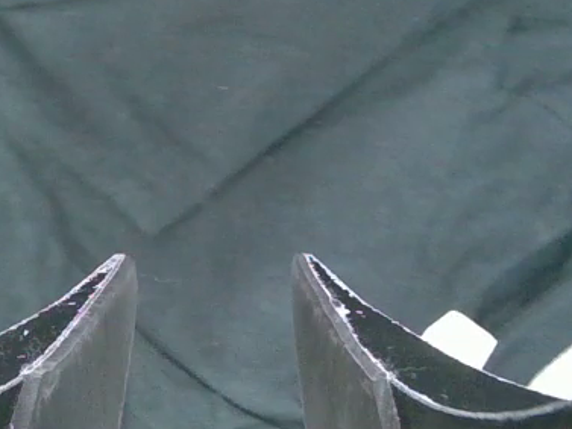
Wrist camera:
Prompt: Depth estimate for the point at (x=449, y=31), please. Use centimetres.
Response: Around 22.1 centimetres.

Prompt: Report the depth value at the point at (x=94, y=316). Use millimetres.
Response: 99 millimetres from the camera.

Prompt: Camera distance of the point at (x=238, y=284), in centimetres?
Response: It's roughly 23.0 centimetres from the lens.

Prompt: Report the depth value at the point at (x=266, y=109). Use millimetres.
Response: 219 millimetres or so.

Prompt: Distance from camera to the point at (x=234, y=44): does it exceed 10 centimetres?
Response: yes

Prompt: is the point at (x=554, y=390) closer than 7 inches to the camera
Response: no

